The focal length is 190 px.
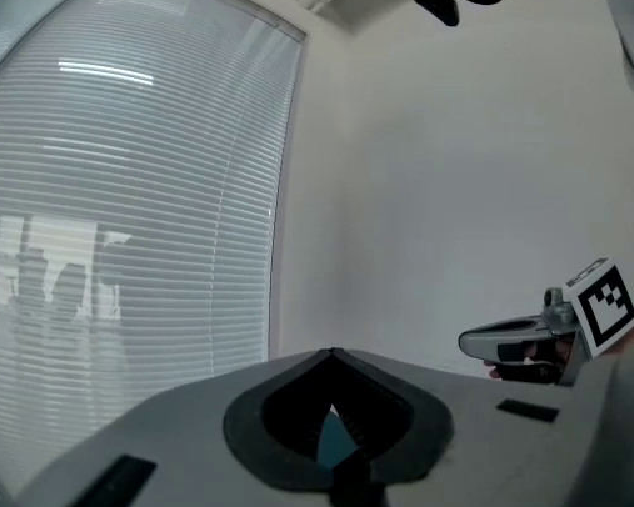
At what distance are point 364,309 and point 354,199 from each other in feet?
1.33

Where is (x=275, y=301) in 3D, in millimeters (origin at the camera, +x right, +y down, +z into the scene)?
(-114, 132, 503)

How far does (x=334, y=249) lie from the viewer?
65.4 centimetres

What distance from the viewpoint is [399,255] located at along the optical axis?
1.749 feet

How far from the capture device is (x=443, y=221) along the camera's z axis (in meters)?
0.44

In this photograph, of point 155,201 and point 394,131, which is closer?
point 155,201

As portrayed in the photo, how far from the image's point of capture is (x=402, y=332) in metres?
0.49

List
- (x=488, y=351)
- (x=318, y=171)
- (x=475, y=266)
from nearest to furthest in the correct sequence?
(x=488, y=351), (x=475, y=266), (x=318, y=171)

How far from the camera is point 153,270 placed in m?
0.33

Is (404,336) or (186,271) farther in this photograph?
(404,336)

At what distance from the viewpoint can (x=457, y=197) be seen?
41.8 centimetres

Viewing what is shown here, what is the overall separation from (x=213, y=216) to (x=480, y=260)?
653mm

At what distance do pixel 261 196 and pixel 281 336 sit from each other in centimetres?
39.8

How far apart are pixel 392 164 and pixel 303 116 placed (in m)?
0.36

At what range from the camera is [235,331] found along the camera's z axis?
439 mm

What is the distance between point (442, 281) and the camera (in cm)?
42.9

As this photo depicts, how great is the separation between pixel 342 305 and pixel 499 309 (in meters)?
0.48

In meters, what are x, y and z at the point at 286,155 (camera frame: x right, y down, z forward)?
(-0.096, -0.311, 0.560)

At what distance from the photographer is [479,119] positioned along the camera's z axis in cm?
36.2

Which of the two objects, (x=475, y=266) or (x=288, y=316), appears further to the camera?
(x=288, y=316)

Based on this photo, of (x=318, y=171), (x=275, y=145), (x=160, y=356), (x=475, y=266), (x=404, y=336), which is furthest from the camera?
(x=318, y=171)

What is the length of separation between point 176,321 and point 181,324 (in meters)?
0.01

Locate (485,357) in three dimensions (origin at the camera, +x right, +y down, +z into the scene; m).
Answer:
(0.181, 0.112, 0.143)
